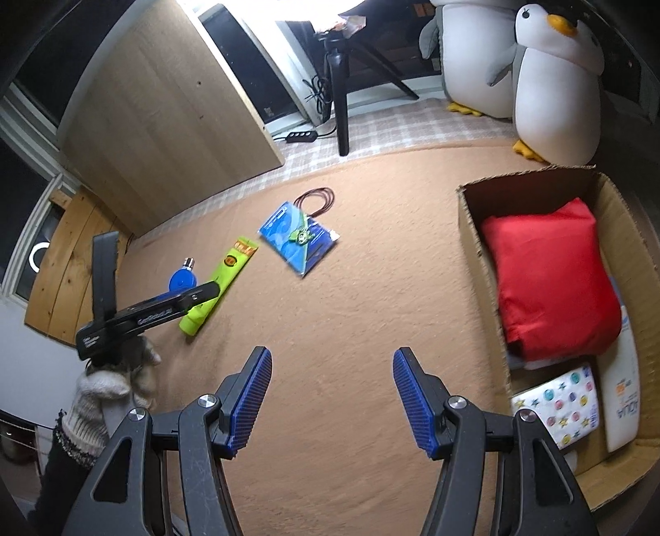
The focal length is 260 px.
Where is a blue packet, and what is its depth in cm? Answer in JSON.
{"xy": [296, 235], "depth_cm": 29.1}
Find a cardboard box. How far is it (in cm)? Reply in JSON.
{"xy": [516, 198], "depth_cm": 16.6}
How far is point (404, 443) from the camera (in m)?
0.169
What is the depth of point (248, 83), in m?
0.362
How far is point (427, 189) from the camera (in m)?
0.254
